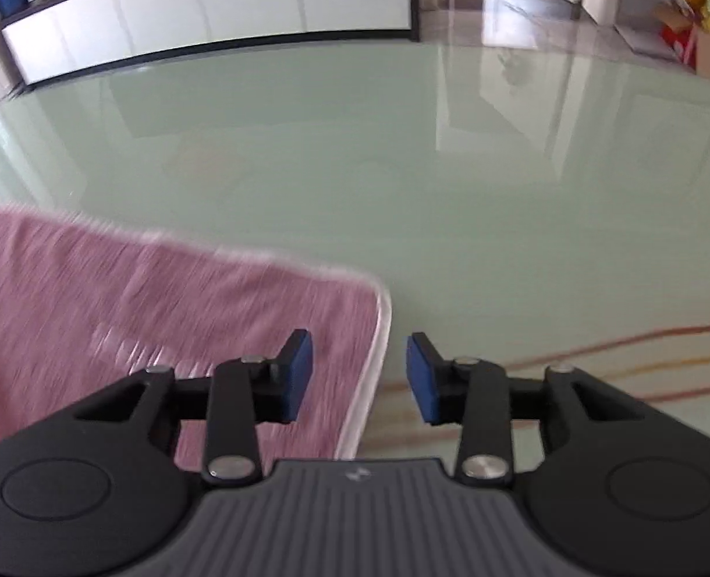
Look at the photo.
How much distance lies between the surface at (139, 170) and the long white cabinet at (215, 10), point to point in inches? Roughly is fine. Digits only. 56
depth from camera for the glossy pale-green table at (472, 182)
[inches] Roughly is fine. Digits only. 11
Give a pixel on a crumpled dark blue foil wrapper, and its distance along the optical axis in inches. not in this picture
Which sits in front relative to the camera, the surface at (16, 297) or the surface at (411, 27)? surface at (16, 297)
